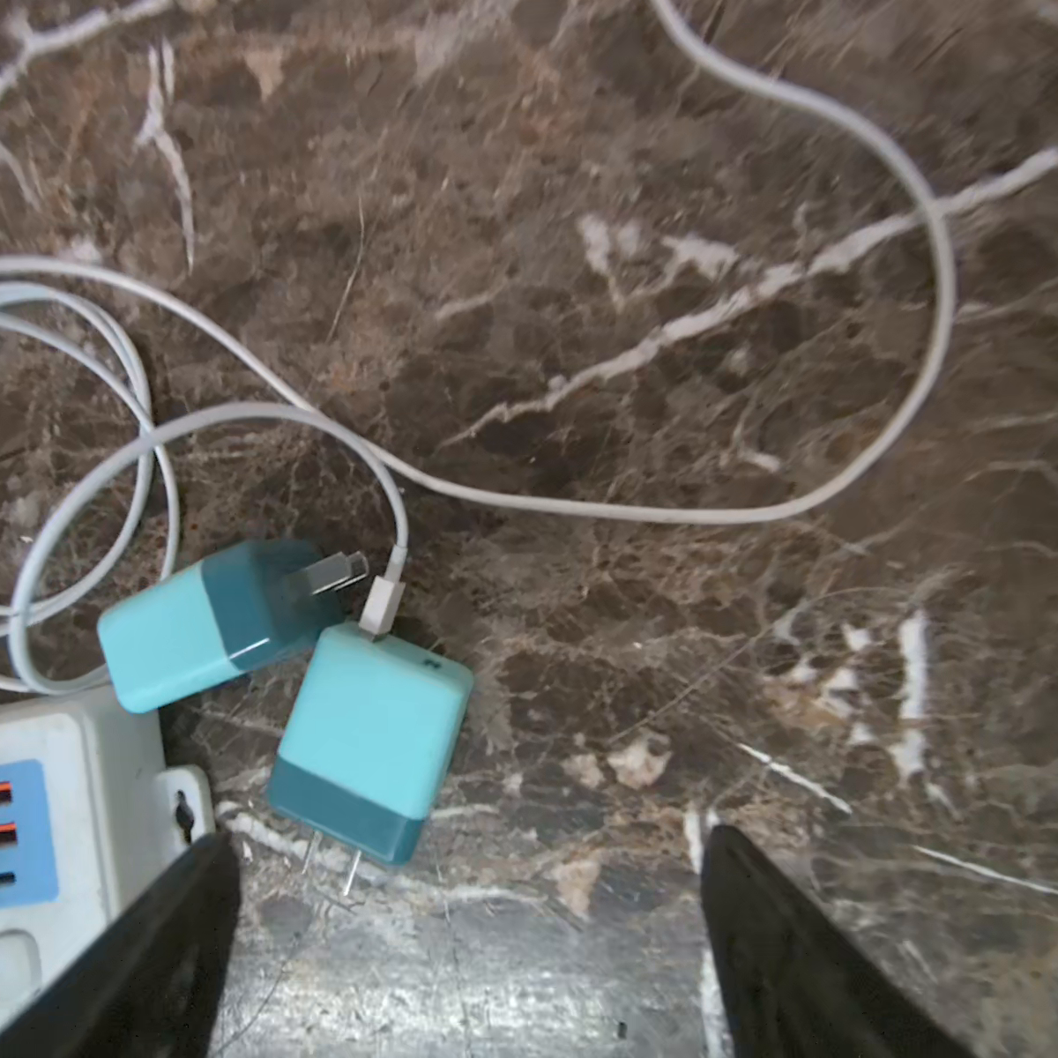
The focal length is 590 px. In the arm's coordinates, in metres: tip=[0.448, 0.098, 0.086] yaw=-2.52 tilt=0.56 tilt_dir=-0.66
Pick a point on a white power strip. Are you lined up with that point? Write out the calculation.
White power strip: pixel (93, 733)
Spot straight below the gripper: (509, 734)
Gap right in the picture ≈ -0.106 m
Gap up in the picture ≈ 0.003 m
Picture right, in the arm's axes = (cos(yaw), sin(yaw)) = (cos(-2.52), sin(-2.52)) = (-0.813, -0.582)
Picture up, in the arm's axes = (-sin(yaw), cos(yaw)) = (0.582, -0.813)
Move = gap right · picture right + gap up · picture up = -0.106 · (-0.813, -0.582) + 0.003 · (0.582, -0.813) = (0.088, 0.059) m
New position = tip + move = (0.448, 0.098) + (0.088, 0.059) = (0.536, 0.157) m
Length of the move = √(0.088² + 0.059²) = 0.106 m
Lined up (within 0.02 m)? 0.106 ≥ 0.02, so no
